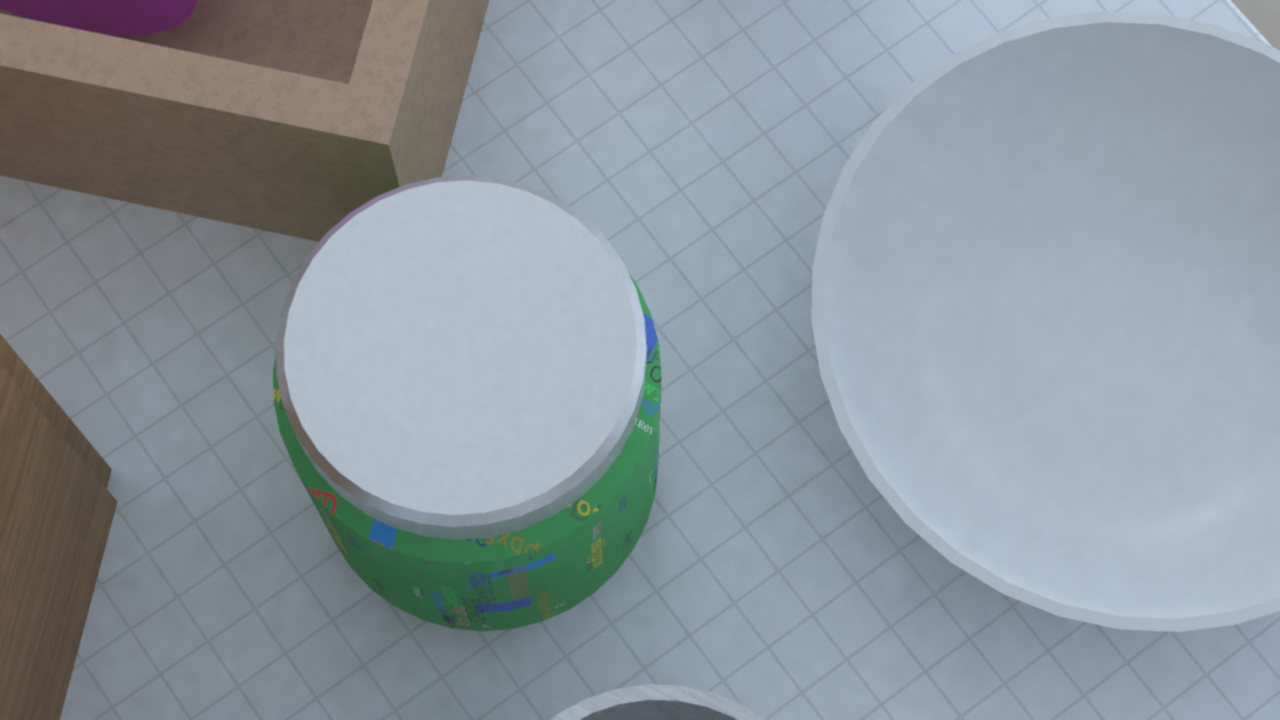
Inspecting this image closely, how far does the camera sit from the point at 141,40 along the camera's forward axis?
0.596m

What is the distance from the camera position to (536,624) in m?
0.550

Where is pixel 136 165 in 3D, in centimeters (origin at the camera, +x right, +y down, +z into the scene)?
(-12.5, -4.8, 55.7)

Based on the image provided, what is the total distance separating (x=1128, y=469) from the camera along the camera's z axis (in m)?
0.558

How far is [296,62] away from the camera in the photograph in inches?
23.39

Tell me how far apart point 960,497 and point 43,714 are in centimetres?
22.4

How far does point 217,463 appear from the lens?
56.3 centimetres

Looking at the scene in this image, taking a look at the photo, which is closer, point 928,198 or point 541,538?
point 541,538

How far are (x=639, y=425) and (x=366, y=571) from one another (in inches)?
3.27

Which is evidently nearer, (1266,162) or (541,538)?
(541,538)

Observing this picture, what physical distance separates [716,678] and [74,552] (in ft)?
0.512

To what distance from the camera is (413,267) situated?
0.475 metres

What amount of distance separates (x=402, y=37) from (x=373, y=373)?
0.092 metres

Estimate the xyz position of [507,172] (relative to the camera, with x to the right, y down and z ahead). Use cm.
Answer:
(-3.5, -4.9, 58.8)

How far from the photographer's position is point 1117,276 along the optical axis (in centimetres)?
57.5

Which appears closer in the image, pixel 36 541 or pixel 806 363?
pixel 36 541

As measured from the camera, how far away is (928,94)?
553mm
